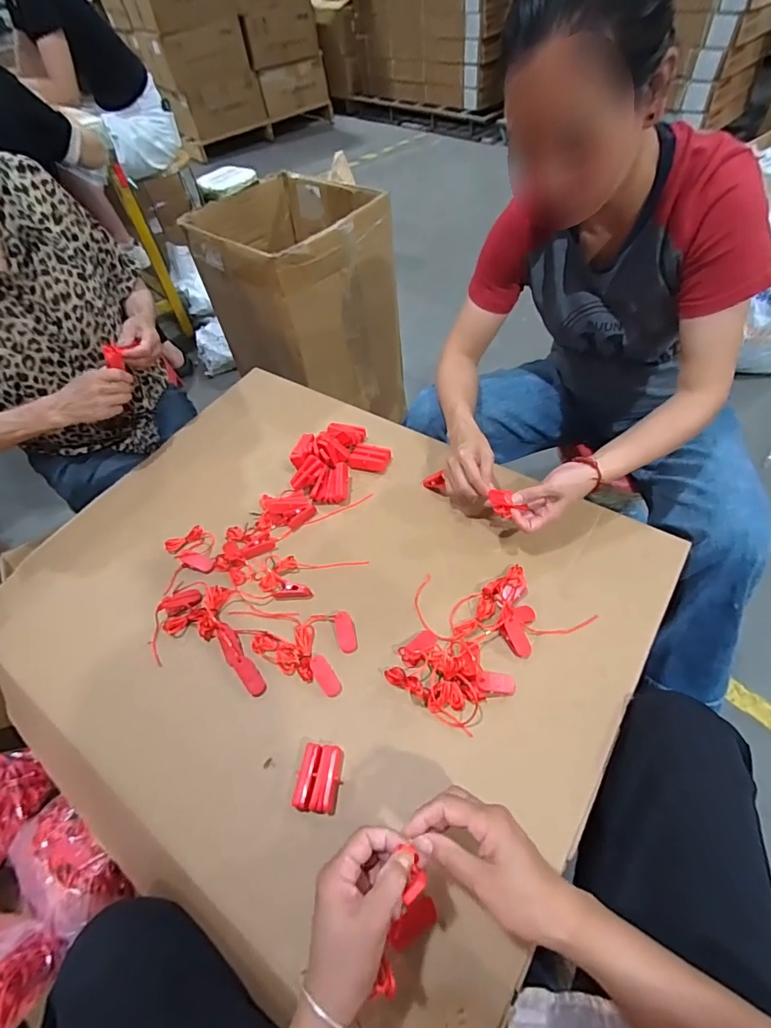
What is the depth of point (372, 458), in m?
0.76
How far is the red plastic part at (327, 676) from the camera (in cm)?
55.2
